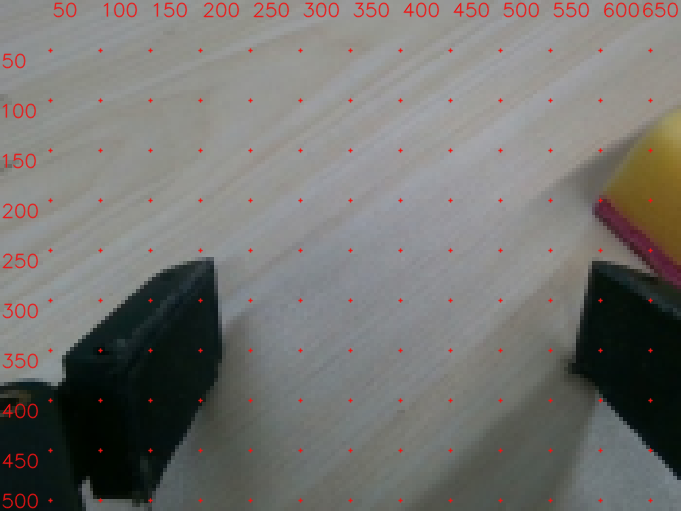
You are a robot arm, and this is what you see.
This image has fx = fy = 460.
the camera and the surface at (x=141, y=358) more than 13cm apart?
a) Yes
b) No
b
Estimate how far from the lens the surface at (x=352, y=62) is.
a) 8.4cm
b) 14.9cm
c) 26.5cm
b
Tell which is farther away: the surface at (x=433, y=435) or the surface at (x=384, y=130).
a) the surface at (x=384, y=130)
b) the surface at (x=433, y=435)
a
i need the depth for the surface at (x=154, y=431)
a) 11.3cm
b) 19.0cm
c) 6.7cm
c
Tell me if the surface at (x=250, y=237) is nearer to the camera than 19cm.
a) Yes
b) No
a
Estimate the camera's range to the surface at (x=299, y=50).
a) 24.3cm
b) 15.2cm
b
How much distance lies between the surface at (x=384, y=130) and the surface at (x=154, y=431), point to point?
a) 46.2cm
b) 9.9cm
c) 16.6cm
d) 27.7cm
b
